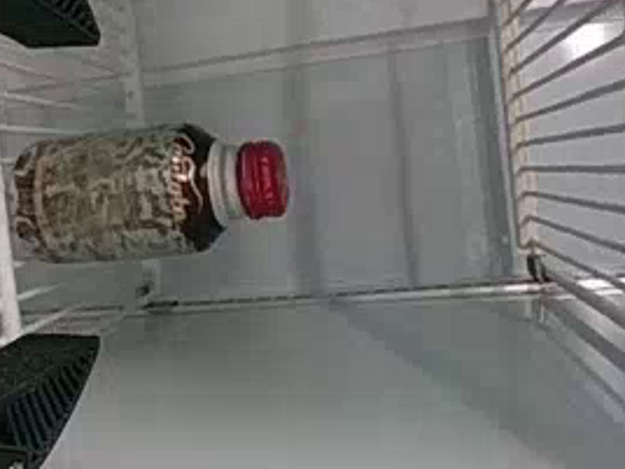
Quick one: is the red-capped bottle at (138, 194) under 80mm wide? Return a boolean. True
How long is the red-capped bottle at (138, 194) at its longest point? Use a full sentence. Along its longest axis, the red-capped bottle at (138, 194) measures 129mm.
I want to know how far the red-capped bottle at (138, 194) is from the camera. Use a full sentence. The distance from the camera to the red-capped bottle at (138, 194) is 225mm.
